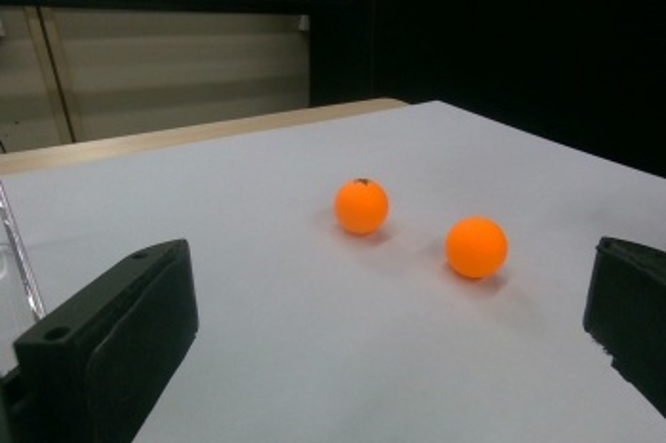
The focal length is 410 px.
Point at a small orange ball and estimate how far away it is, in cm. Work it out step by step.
Pixel: (360, 200)
Edge pixels: (360, 179), (360, 234)
Size in the image = 234 - 179 = 55 px
Actual size ~ 3.9 cm
Depth = focal length * actual size / size in the image = 410 * 3.9 / 55 = 29.1 cm
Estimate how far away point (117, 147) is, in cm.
44.4
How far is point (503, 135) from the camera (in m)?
0.548
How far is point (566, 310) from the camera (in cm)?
26.2
